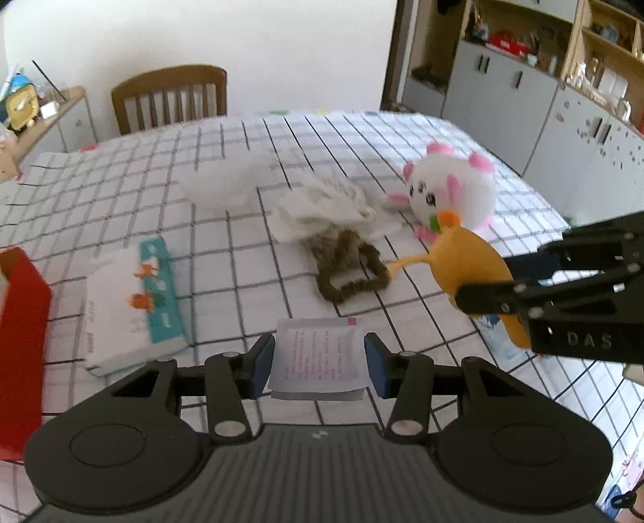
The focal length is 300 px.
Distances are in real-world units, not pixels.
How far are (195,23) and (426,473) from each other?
125.3cm

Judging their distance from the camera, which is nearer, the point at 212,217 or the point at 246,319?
the point at 246,319

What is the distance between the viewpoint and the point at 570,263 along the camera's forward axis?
151 millimetres

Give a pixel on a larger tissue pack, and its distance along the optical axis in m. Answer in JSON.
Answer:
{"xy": [133, 297], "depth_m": 0.202}

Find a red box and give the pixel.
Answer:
(20, 322)

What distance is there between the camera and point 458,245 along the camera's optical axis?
0.550ft

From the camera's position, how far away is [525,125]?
1569 mm

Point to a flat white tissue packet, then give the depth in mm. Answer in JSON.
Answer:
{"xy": [317, 354], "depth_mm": 142}

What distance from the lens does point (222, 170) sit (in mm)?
366

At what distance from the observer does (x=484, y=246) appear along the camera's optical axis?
16.5 centimetres

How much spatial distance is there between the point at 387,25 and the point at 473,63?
1.348m

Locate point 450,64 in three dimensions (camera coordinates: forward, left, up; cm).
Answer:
(214.3, -122.4, 190.1)

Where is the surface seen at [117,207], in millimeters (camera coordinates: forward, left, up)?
(310, 252, 76)

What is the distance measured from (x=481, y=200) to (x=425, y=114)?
2.820m

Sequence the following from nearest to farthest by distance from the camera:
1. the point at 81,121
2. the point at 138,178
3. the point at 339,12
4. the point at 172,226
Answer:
the point at 172,226 → the point at 138,178 → the point at 81,121 → the point at 339,12

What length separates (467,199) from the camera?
259 mm

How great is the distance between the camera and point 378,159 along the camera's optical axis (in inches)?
16.60

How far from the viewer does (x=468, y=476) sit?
40 millimetres

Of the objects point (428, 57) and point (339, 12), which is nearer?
point (339, 12)

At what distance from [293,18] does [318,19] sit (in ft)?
0.330
